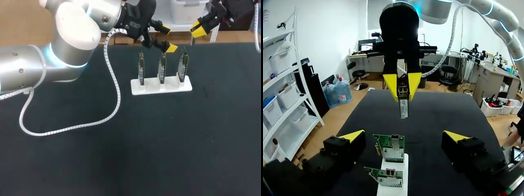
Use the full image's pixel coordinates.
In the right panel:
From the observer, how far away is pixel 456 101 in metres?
0.524

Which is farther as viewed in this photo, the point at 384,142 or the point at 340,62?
the point at 340,62

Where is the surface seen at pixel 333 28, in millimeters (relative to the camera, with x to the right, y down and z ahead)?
(-1411, -1538, 1731)

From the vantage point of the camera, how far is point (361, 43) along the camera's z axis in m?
2.786

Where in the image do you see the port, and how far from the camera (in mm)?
(396,143), 210 mm

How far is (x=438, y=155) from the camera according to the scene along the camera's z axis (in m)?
0.289

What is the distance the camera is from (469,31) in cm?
185.5

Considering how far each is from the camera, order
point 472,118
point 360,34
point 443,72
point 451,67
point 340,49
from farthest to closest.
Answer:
point 360,34, point 443,72, point 340,49, point 451,67, point 472,118

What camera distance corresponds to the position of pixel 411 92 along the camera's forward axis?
14.4 cm

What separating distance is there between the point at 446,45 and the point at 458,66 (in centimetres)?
62.9

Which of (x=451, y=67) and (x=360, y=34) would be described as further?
(x=360, y=34)

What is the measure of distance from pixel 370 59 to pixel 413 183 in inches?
128.85

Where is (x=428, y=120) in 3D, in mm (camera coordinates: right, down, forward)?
(149, 99, 435)

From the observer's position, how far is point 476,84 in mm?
1631

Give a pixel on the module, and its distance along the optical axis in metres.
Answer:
(403, 105), 0.158 metres

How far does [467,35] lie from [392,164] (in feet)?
10.367

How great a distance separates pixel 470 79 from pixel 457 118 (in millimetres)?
2561

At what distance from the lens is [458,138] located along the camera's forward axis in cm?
7.5

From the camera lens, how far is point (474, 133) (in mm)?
325
